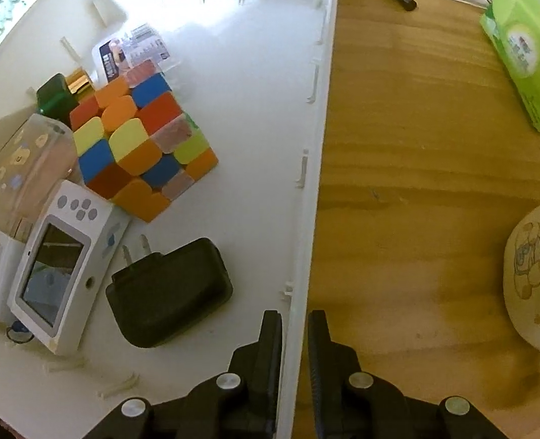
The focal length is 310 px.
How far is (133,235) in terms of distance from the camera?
0.382m

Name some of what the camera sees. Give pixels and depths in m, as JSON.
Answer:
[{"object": "round wooden table", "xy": [418, 186], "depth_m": 0.379}, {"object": "white plastic bin", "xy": [272, 50], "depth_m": 0.453}]

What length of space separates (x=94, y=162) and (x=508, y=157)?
0.566 m

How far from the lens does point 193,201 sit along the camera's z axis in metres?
0.388

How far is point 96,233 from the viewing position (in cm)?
34.0

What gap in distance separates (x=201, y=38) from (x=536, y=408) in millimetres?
788

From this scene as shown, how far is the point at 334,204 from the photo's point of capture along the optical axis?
0.383 m

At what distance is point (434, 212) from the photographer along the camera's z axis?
365 millimetres

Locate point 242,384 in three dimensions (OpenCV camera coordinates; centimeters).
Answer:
(-0.8, 4.5, 7.7)

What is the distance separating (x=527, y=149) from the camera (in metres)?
0.381

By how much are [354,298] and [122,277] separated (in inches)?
10.47

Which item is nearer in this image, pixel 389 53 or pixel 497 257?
pixel 497 257

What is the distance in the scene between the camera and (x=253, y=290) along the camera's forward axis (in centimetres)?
34.5

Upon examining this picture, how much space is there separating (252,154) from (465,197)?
29.5 centimetres

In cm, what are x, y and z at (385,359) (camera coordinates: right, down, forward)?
(13.1, 16.0, 31.6)

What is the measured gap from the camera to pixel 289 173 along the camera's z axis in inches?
15.31
